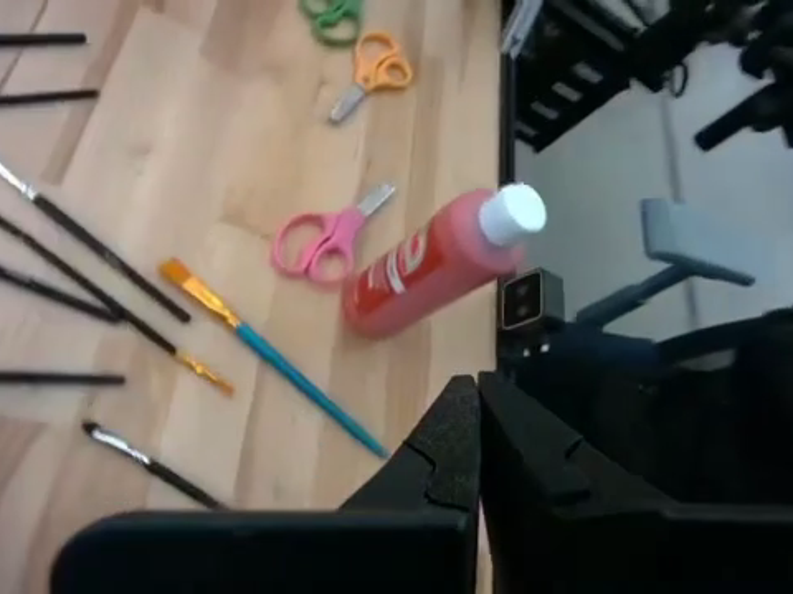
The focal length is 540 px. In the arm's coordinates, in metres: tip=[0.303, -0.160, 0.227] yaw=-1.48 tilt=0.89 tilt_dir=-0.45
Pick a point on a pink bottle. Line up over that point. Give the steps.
Pink bottle: at (463, 249)
Going straight down, the gripper lands at: (212, 470)
Offset right in the image ≈ 0.082 m
Offset up in the image ≈ 0.104 m
Image right, in the arm's axes = (cos(yaw), sin(yaw)) = (cos(-1.48), sin(-1.48)) = (0.091, -0.996)
Image up, in the arm's axes = (-sin(yaw), cos(yaw)) = (0.996, 0.091)
Move = offset right * image right + offset up * image up = 0.082 * (0.091, -0.996) + 0.104 * (0.996, 0.091) = (0.111, -0.072) m
Goal = tip + move = (0.303, -0.160) + (0.111, -0.072) = (0.414, -0.232) m
Distance to move = sqrt(0.111^2 + (-0.072)^2) = 0.132 m
Lined up before the move (within 0.02 m)? 0.132 >= 0.02, so no
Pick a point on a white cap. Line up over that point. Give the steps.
White cap: at (511, 215)
Going straight down, the gripper lands at: (212, 470)
Offset right in the image ≈ 0.091 m
Offset up in the image ≈ 0.113 m
Image right, in the arm's axes = (cos(yaw), sin(yaw)) = (cos(-1.48), sin(-1.48)) = (0.091, -0.996)
Image up, in the arm's axes = (-sin(yaw), cos(yaw)) = (0.996, 0.091)
Move = offset right * image right + offset up * image up = 0.091 * (0.091, -0.996) + 0.113 * (0.996, 0.091) = (0.121, -0.080) m
Goal = tip + move = (0.303, -0.160) + (0.121, -0.080) = (0.424, -0.240) m
Distance to move = sqrt(0.121^2 + (-0.080)^2) = 0.145 m
Lined up before the move (within 0.02 m)? 0.145 >= 0.02, so no
